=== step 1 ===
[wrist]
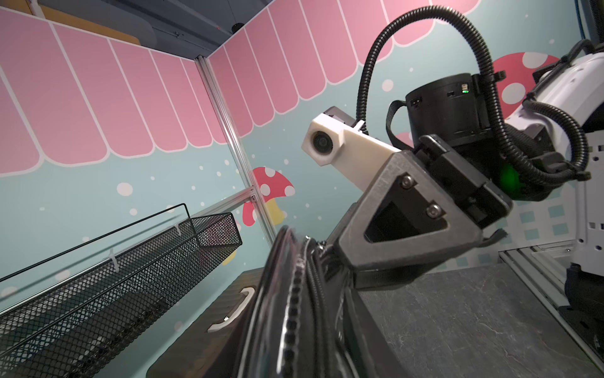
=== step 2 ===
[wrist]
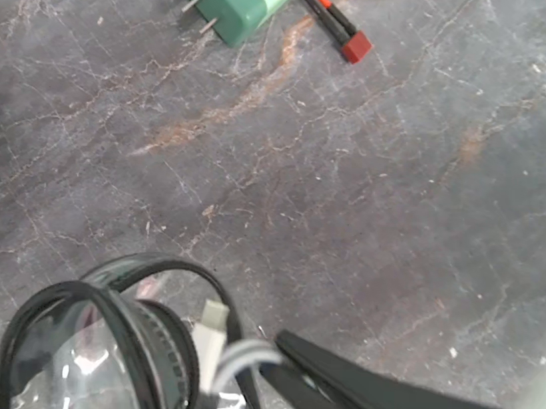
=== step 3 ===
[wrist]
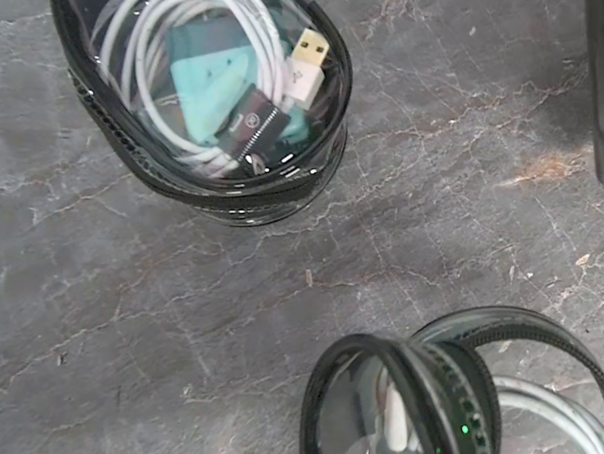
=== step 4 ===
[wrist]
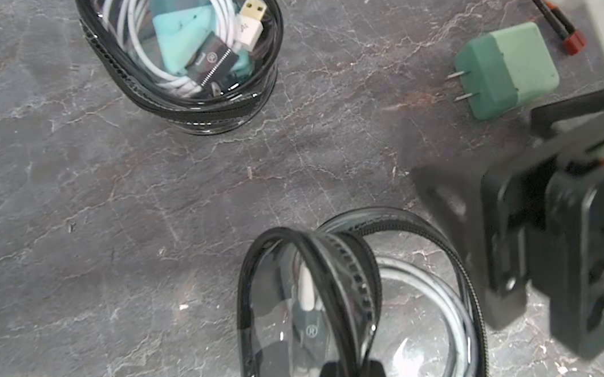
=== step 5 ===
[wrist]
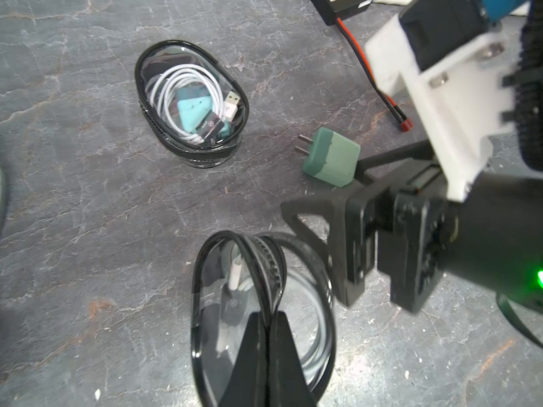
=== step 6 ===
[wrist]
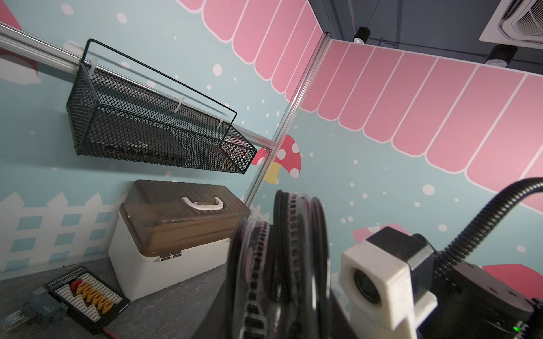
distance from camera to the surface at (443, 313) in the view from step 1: 0.521m
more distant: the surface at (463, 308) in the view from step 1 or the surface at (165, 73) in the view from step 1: the surface at (165, 73) in the view from step 1
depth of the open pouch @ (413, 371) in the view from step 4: 0.202m
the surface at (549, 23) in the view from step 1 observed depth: 0.484m
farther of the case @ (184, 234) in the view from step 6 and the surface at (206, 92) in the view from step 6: the surface at (206, 92) in the view from step 6
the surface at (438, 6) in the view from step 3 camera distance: 0.230m
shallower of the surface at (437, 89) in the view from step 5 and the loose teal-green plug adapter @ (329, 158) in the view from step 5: the surface at (437, 89) in the view from step 5
